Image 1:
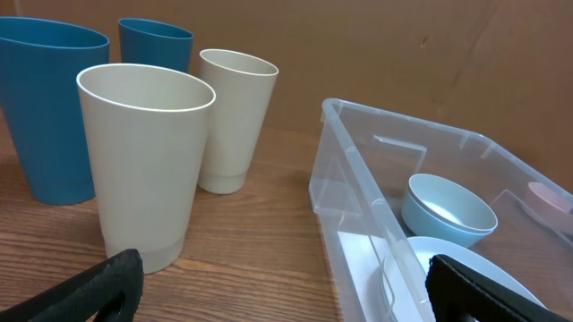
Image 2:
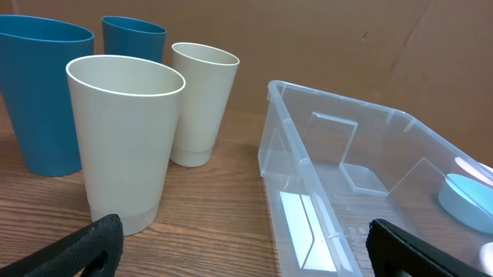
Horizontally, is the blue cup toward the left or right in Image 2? Left.
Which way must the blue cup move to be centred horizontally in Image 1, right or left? Right.
